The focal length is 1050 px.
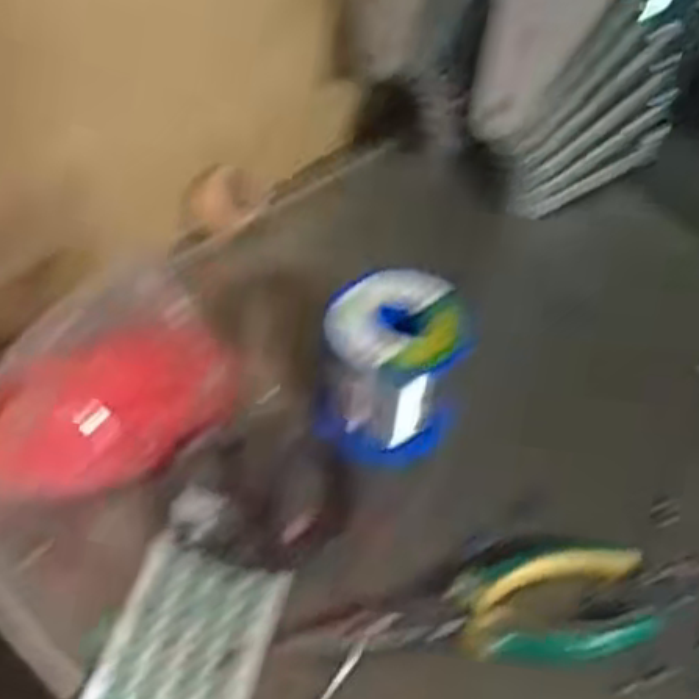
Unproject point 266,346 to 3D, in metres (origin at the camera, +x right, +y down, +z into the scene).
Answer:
(-0.043, 0.000, 0.548)

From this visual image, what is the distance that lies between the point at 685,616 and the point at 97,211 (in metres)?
0.344

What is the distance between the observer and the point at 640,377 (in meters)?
0.549

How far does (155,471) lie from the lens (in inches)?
19.06

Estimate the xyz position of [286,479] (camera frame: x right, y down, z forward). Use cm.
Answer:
(-3.0, 6.2, 49.1)

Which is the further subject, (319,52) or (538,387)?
(319,52)

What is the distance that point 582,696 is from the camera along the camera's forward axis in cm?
49.6

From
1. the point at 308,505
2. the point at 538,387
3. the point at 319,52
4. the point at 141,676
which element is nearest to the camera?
the point at 141,676

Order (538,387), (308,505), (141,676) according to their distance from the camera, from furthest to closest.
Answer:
1. (538,387)
2. (308,505)
3. (141,676)

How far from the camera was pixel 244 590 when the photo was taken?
45.3 centimetres

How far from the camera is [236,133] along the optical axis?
589 mm

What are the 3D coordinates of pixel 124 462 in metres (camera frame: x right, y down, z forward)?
(-0.102, 0.052, 0.474)

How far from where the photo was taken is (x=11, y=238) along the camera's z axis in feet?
1.688

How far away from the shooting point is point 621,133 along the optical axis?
2.116 feet

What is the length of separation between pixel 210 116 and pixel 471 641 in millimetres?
306

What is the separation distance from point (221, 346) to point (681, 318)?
248 mm

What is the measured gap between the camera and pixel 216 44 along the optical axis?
1.817 ft

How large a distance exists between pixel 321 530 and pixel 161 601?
78mm

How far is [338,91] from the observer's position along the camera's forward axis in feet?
2.102

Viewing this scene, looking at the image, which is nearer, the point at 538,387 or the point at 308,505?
the point at 308,505

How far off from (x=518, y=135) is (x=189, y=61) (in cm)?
18.1
